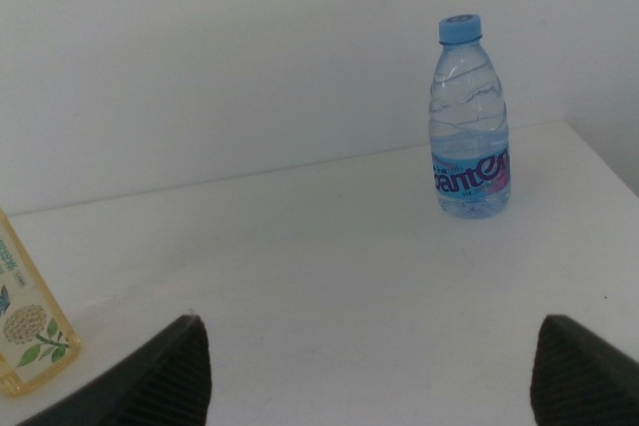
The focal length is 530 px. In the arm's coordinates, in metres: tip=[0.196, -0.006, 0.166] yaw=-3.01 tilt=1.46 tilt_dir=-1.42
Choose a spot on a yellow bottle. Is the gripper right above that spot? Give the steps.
Yellow bottle: at (13, 301)
Where the gripper would land: below the picture
Gap right in the picture ≈ -0.249 m
Gap up in the picture ≈ 0.202 m
Picture right, in the arm's axes = (cos(yaw), sin(yaw)) = (cos(-3.01), sin(-3.01)) = (-0.991, -0.131)
Picture up, in the arm's axes = (-sin(yaw), cos(yaw)) = (0.131, -0.991)
Move = gap right × picture right + gap up × picture up = -0.249 × (-0.991, -0.131) + 0.202 × (0.131, -0.991) = (0.273, -0.168) m
Target = tip + move = (0.196, -0.006) + (0.273, -0.168) = (0.469, -0.174) m
Distance to move = √(0.273² + (-0.168)²) = 0.321 m
Lined up (within 0.02 m)? 0.321 ≥ 0.02, so no
